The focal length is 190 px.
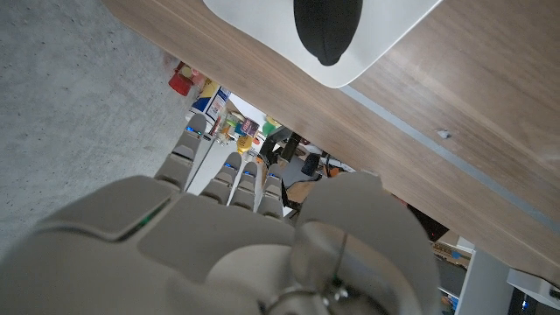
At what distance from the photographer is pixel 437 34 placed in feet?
0.534

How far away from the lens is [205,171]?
2.213m

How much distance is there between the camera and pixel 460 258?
4.967 ft

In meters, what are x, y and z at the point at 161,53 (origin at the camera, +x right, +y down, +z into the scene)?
(-0.410, -0.358, 0.692)

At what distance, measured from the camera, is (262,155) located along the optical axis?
0.801 metres

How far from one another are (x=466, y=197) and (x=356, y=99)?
0.999ft

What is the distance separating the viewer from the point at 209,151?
2.246 m

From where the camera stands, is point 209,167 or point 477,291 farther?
point 209,167

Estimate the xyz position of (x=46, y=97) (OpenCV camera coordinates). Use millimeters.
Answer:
(-498, -130, 421)

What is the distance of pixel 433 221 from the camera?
68.2 cm

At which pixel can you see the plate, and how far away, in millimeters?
(395, 37), 162 millimeters

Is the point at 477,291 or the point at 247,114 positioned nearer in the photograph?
the point at 247,114

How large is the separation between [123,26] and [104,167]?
0.461m

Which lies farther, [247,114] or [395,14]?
[247,114]

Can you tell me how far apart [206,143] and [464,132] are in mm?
2007

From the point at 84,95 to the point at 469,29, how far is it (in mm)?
734

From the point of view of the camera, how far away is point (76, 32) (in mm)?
414

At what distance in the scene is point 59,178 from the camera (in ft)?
1.814
